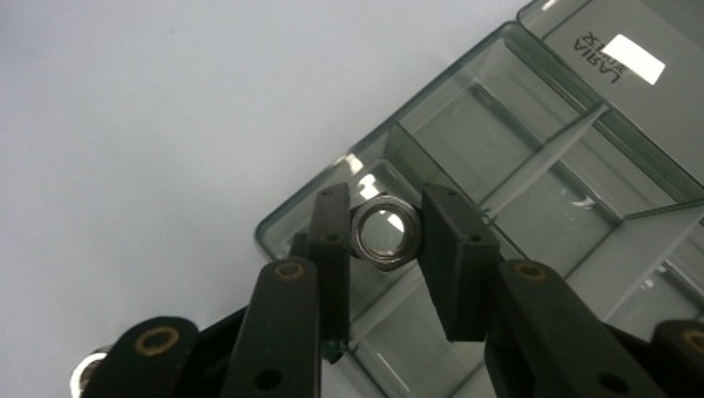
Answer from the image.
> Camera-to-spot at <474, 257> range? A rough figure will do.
7 cm
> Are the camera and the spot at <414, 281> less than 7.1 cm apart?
nope
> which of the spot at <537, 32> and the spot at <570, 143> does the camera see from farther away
the spot at <537, 32>
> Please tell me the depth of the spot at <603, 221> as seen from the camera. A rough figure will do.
16 cm
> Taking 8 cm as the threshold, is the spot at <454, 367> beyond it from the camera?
yep
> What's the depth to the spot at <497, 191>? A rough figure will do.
17 cm
